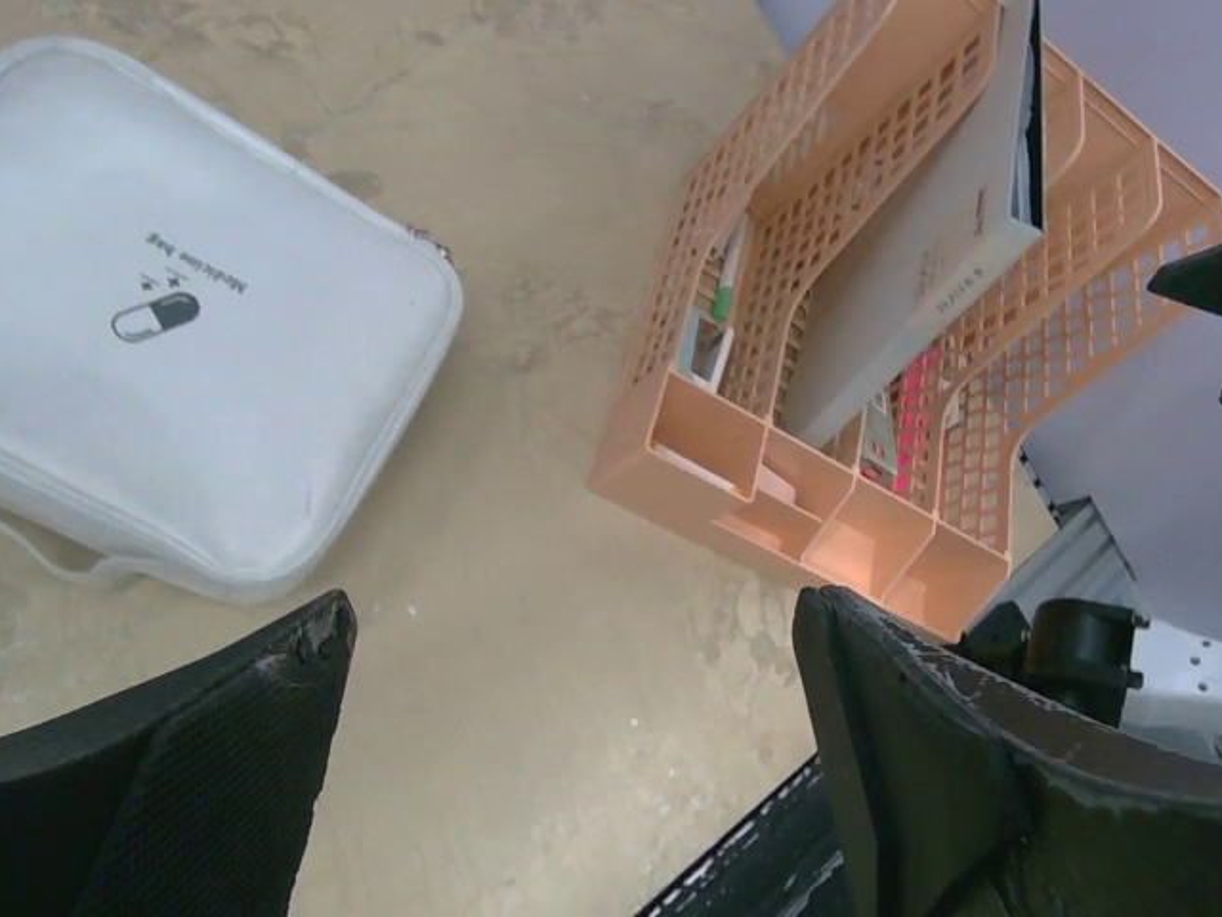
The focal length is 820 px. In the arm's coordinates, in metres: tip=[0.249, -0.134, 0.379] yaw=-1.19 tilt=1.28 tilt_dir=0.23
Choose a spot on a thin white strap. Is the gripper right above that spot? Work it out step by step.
Thin white strap: at (73, 562)
Where the gripper would land: (313, 752)
Gap right in the picture ≈ -0.133 m
Gap up in the picture ≈ 0.088 m
Picture right, in the arm's axes = (cos(yaw), sin(yaw)) = (cos(-1.19), sin(-1.19)) = (0.372, -0.928)
Picture up, in the arm's axes = (-sin(yaw), cos(yaw)) = (0.928, 0.372)
Move = gap right × picture right + gap up × picture up = -0.133 × (0.372, -0.928) + 0.088 × (0.928, 0.372) = (0.032, 0.156) m
New position = tip + move = (0.249, -0.134) + (0.032, 0.156) = (0.281, 0.022) m
Length of the move = √(0.032² + 0.156²) = 0.159 m
Lined up (within 0.02 m)? 0.159 ≥ 0.02, so no
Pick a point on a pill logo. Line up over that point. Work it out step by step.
Pill logo: at (147, 319)
Where the gripper would land: (313, 752)
Gap right in the picture ≈ -0.117 m
Gap up in the picture ≈ 0.188 m
Picture right, in the arm's axes = (cos(yaw), sin(yaw)) = (cos(-1.19), sin(-1.19)) = (0.372, -0.928)
Picture up, in the arm's axes = (-sin(yaw), cos(yaw)) = (0.928, 0.372)
Move = gap right × picture right + gap up × picture up = -0.117 × (0.372, -0.928) + 0.188 × (0.928, 0.372) = (0.131, 0.179) m
New position = tip + move = (0.249, -0.134) + (0.131, 0.179) = (0.380, 0.045) m
Length of the move = √(0.131² + 0.179²) = 0.222 m
Lined up to begin with (within 0.02 m)? 0.222 ≥ 0.02, so no
